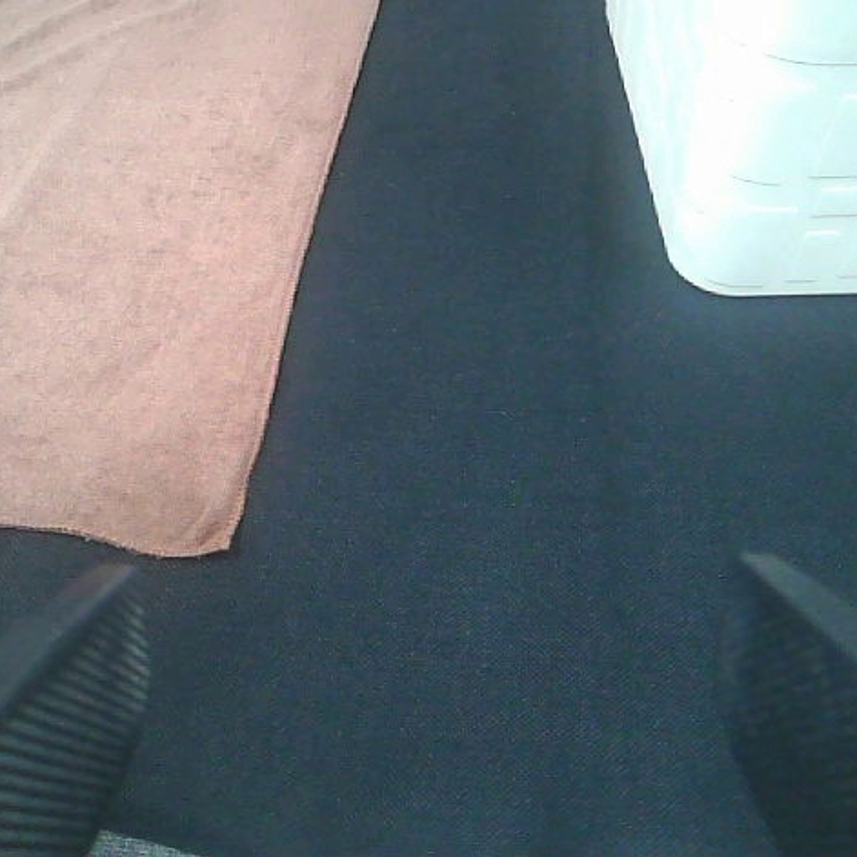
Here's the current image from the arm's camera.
**I'm aiming for the white bin near (821,126): left or right from here? Format: JSON**
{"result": "right"}

**Along the gripper frame's vertical axis, how far is the white bin near (821,126) from where the gripper points? Answer in metres. Format: JSON Positive means down.**
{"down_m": -0.038}

**What forward advance puts the fingertips level with the white bin near (821,126)? Answer in metres. Format: JSON**
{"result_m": 0.300}

